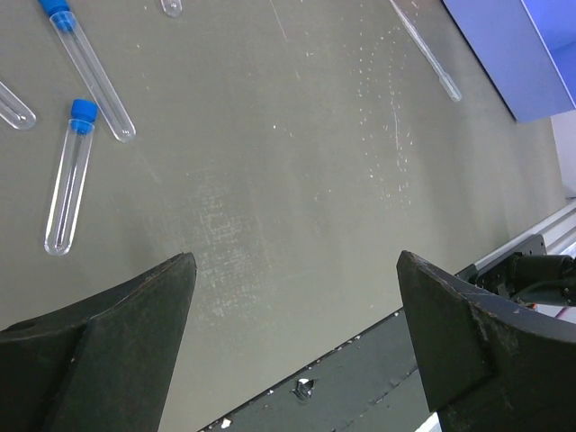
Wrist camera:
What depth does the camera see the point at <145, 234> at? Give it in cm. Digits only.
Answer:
22.1
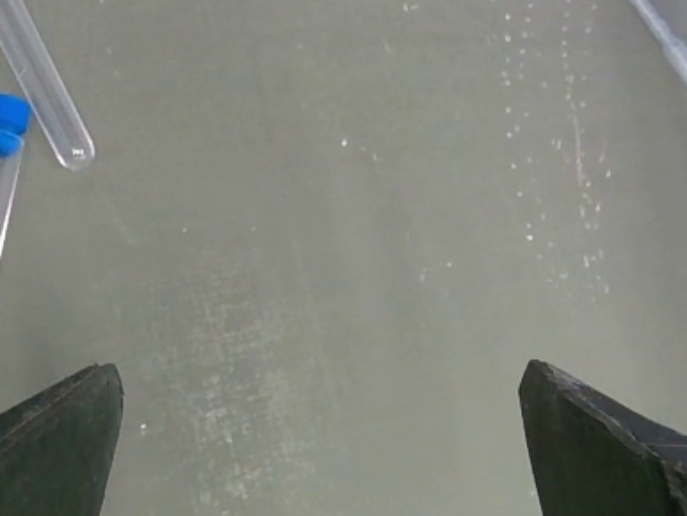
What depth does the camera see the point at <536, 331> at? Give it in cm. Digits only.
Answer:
34.1
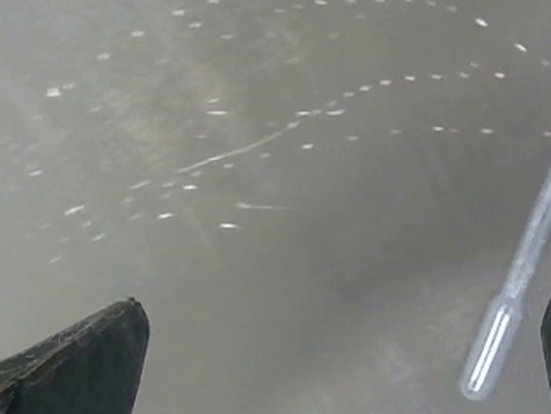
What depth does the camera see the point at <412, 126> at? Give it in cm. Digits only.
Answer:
22.9
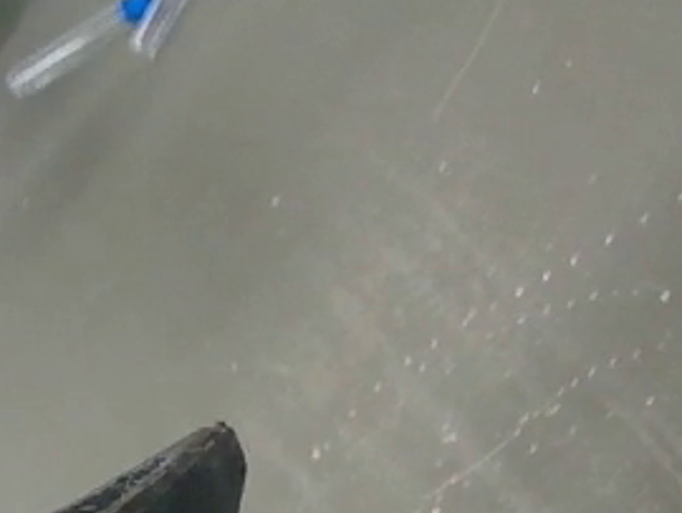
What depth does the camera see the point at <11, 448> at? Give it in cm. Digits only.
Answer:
46.8
